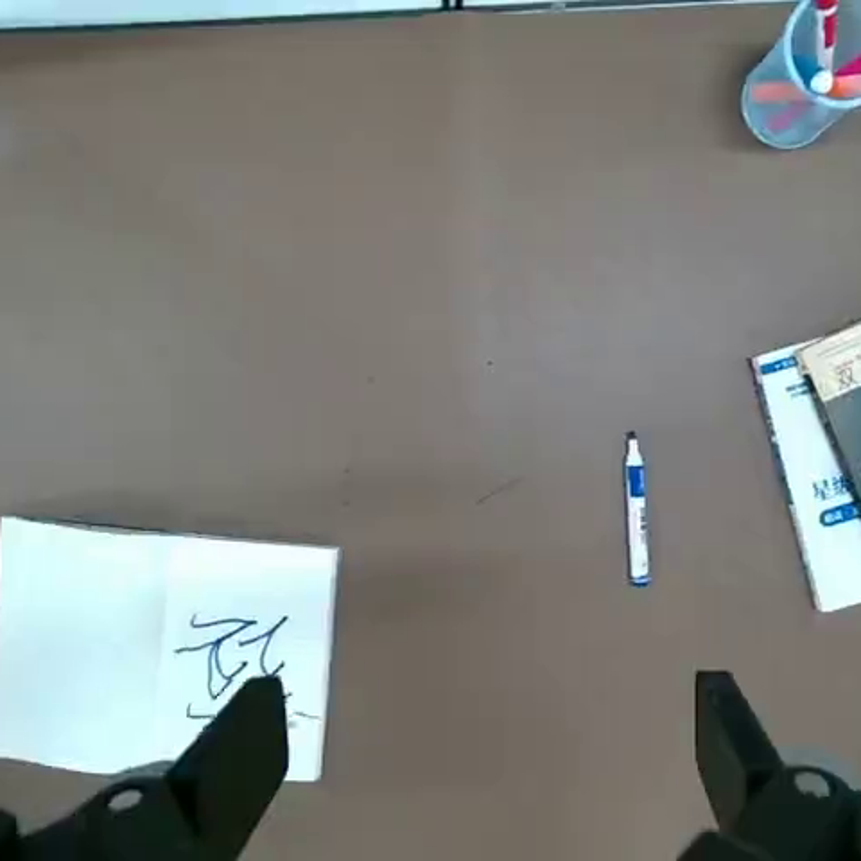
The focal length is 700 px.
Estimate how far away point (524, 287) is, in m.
0.609
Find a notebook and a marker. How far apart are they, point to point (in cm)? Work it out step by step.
Notebook: at (158, 648), depth ≈ 60.4 cm
Marker: at (639, 512), depth ≈ 61.5 cm
Gap in the image plane ≈ 43.9 cm
Depth gap = 61.5 - 60.4 = 1.1 cm
Distance = sqrt(gap in the image plane^2 + depth gap^2) = sqrt(43.9^2 + 1.1^2) = 43.9 cm
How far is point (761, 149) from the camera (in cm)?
61.0
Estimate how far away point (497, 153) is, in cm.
60.3
